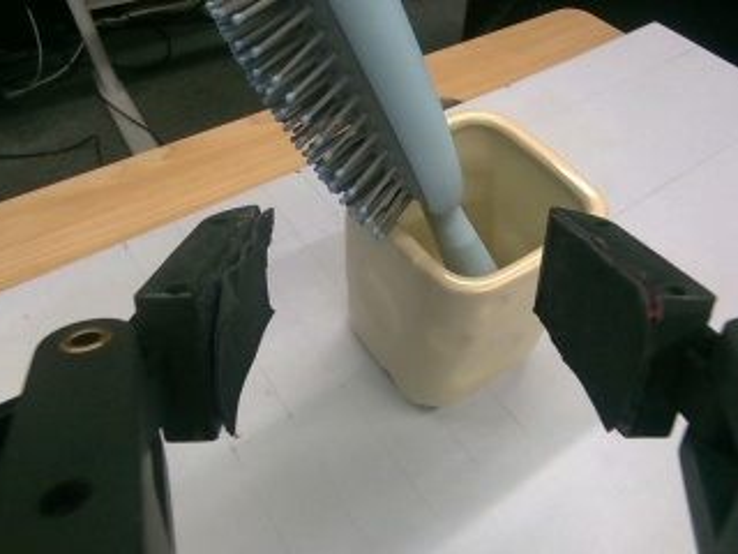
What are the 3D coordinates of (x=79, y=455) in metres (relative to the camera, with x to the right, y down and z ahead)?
(-0.031, 0.019, 0.055)

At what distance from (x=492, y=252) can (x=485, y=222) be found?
17 mm

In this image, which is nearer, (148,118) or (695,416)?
(695,416)

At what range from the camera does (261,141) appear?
39.3cm

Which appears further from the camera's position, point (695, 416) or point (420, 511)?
point (420, 511)

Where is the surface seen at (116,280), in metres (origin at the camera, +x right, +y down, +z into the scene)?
(-0.145, 0.002, 0.289)

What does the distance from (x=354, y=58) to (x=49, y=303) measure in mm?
244

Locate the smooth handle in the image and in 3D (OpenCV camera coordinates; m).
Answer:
[443, 197], at (0.023, -0.025, 0.154)

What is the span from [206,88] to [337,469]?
5.113 ft

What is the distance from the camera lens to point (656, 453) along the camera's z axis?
238 mm

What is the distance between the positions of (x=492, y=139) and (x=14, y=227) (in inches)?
12.31

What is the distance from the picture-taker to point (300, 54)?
0.401ft

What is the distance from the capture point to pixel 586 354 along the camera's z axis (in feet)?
0.314

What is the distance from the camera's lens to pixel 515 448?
23.8cm

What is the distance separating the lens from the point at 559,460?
0.771 feet

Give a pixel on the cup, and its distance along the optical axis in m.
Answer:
[467, 287], 0.161 m

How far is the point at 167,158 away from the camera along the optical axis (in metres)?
0.380

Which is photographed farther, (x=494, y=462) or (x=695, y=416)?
(x=494, y=462)

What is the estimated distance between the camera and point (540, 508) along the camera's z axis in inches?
8.74
